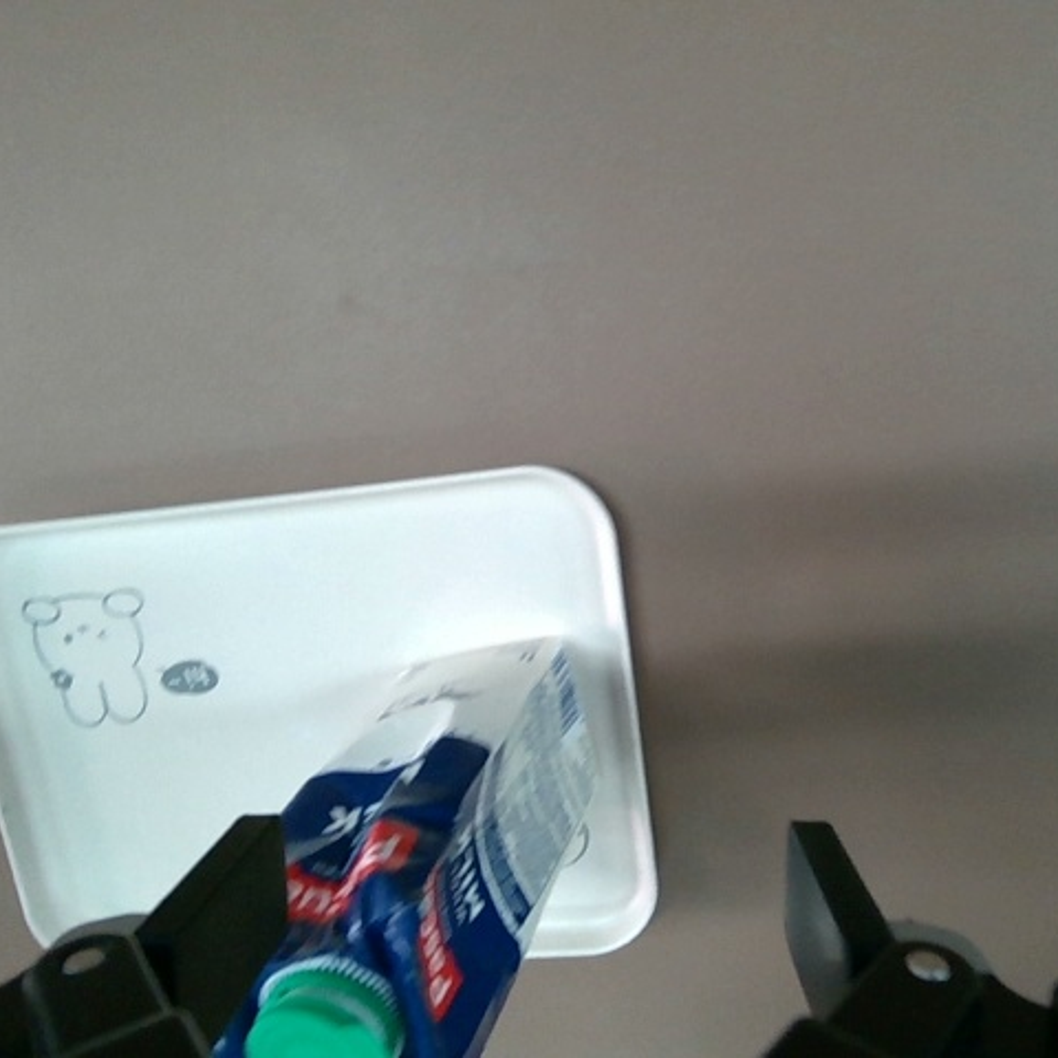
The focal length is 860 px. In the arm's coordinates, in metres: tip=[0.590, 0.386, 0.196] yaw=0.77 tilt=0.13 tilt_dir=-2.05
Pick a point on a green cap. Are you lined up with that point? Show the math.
Green cap: pixel (327, 1003)
Going straight down, the gripper lands at: (626, 603)
Gap right in the image ≈ -0.050 m
Gap up in the image ≈ -0.042 m
Image right, in the arm's axes = (cos(yaw), sin(yaw)) = (cos(0.77), sin(0.77)) = (0.718, 0.696)
Image up, in the arm's axes = (-sin(yaw), cos(yaw)) = (-0.696, 0.718)
Move = gap right × image right + gap up × image up = -0.050 × (0.718, 0.696) + (-0.042) × (-0.696, 0.718) = (-0.007, -0.065) m
New position = tip + move = (0.590, 0.386) + (-0.007, -0.065) = (0.583, 0.321) m
Distance to move = √((-0.007)² + (-0.065)²) = 0.065 m
Lined up (within 0.02 m)? 0.065 ≥ 0.02, so no
